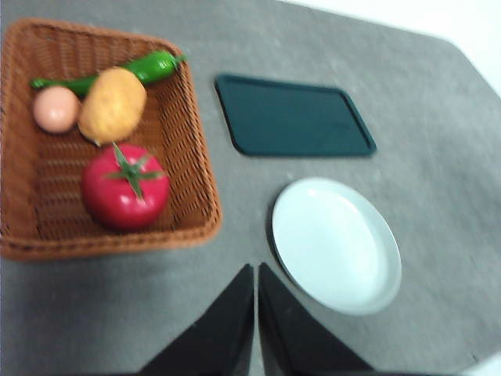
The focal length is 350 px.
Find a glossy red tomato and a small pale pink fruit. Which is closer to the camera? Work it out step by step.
Glossy red tomato: pixel (126, 189), depth ≈ 31.6 cm
Small pale pink fruit: pixel (55, 108), depth ≈ 36.5 cm
Compare the depths: 31.6 < 36.5
Closer to the camera: glossy red tomato
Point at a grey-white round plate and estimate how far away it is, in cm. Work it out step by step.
Pixel: (337, 244)
Endpoints: (282, 192), (390, 301)
Span in pixels = sqrt((390 - 282)^2 + (301 - 192)^2) = 153 px
True span ≈ 19.0 cm
Depth = focal length * true span / span in pixels = 350 * 19.0 / 153 = 43.5 cm
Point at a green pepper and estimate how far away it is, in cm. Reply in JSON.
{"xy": [145, 70], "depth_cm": 42.8}
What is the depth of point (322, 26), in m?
0.812
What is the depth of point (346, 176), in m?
0.558
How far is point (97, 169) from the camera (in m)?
0.318
